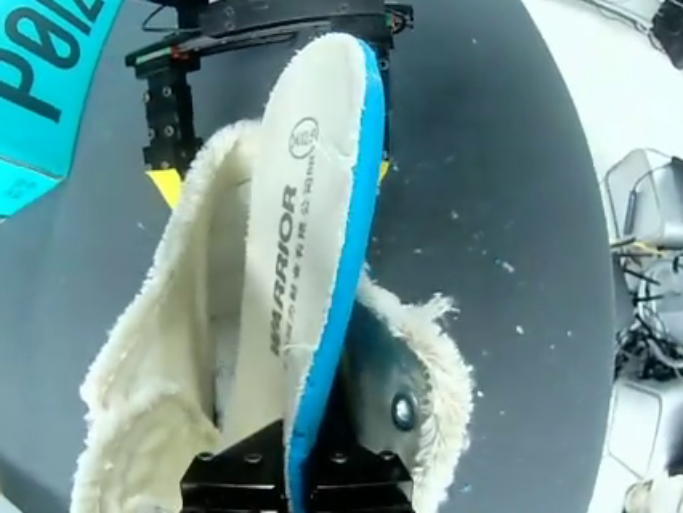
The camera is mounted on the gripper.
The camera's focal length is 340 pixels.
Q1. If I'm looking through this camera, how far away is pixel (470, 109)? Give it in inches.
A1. Roughly 6.9 inches from the viewpoint.

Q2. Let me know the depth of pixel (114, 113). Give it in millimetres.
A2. Looks like 210 millimetres.

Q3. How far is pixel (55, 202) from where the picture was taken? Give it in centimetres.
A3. Looks like 20.7 centimetres.

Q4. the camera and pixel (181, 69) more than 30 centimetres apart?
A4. Nope

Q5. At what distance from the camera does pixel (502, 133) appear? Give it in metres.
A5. About 0.170 metres.

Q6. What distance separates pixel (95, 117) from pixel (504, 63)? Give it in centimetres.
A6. Close to 31.1 centimetres.

